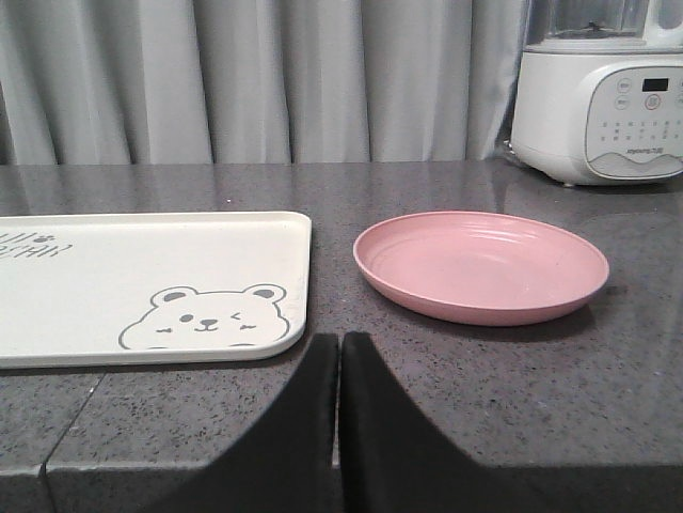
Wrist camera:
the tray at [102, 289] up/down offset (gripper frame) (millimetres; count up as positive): -121
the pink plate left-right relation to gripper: right
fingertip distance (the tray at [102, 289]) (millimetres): 367
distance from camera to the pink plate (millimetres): 452
